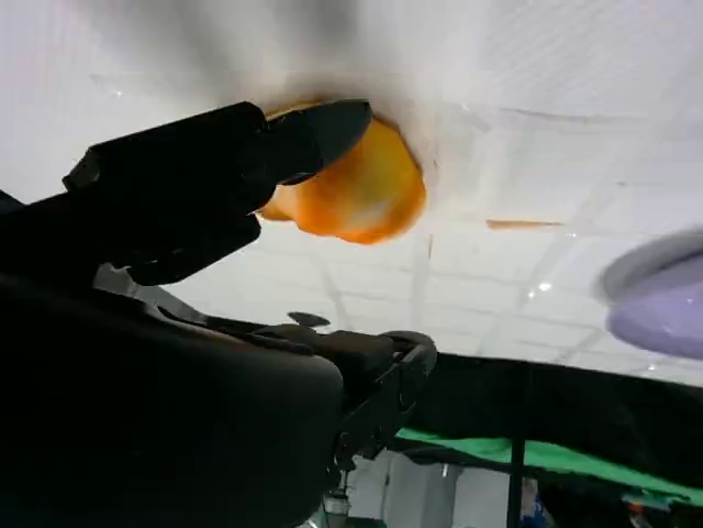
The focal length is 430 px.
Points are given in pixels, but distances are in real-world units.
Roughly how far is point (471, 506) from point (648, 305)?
212.2 cm

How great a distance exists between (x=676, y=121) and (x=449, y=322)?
317 millimetres

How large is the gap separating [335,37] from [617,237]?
0.19m

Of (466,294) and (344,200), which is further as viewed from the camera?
(466,294)

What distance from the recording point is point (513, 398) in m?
0.95

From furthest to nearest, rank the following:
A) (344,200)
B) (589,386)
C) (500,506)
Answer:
(500,506)
(589,386)
(344,200)

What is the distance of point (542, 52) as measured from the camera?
148mm

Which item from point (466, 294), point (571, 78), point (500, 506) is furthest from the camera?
point (500, 506)

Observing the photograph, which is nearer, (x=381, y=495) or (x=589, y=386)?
(x=589, y=386)

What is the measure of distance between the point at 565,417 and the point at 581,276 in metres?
0.75

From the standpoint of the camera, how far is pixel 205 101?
206 mm

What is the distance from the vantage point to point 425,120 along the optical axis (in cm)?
19.0

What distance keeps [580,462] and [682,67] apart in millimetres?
1001

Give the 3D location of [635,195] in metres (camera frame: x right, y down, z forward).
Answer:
(0.138, -0.035, 0.207)

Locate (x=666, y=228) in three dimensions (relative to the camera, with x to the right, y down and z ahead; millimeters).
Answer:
(169, -21, 229)

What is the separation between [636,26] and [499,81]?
45 mm

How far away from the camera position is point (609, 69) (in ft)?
0.49

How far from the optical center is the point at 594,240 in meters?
0.25

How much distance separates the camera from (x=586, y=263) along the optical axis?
283mm

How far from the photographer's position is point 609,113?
0.17 metres

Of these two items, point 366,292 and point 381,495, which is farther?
point 381,495

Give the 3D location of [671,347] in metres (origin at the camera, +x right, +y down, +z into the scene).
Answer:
(0.251, 0.062, 0.333)

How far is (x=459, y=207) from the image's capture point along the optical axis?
0.25 m
